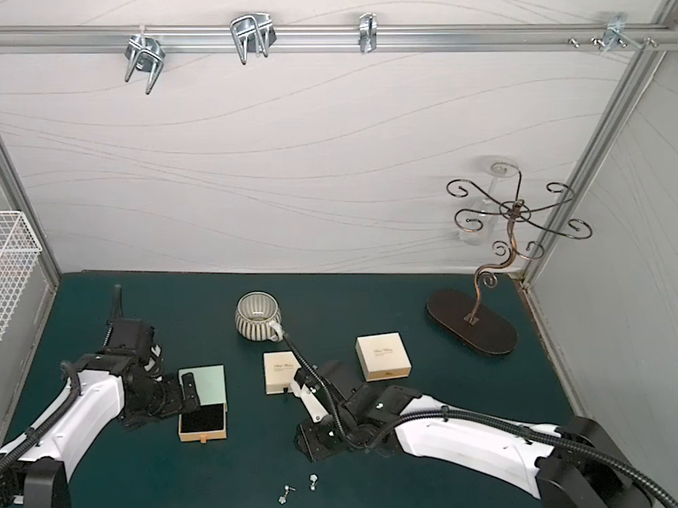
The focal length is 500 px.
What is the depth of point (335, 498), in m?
0.882
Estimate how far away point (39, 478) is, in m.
0.446
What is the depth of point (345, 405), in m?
0.682
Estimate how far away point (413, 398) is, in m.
0.630
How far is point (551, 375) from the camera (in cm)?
107.0
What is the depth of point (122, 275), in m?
1.276
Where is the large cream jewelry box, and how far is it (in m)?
(382, 357), 1.047 m
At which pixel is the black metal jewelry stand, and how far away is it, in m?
(458, 313), 1.136 m
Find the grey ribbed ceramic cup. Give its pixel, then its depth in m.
(262, 321), 1.055 m
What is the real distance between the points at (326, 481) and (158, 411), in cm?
33.4
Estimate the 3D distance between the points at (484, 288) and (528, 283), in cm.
29.8
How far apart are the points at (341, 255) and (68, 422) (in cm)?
84.1
